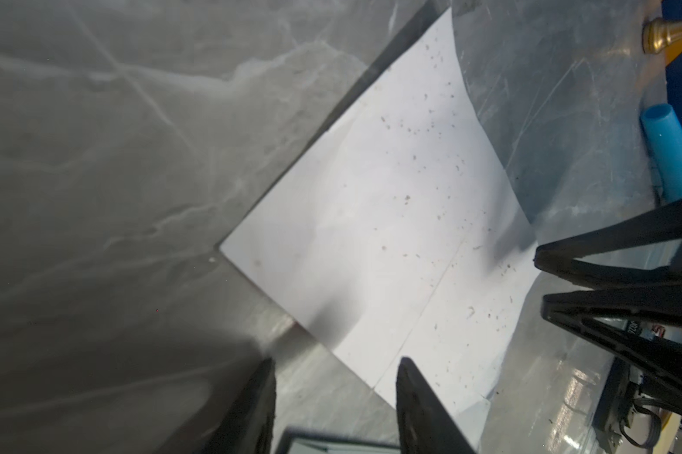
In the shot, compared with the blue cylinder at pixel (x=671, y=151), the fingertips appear lower.
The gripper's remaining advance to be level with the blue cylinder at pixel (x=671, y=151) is 23 cm.
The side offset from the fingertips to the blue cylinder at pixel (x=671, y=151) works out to 34 cm right.
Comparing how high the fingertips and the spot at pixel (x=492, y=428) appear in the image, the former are higher.
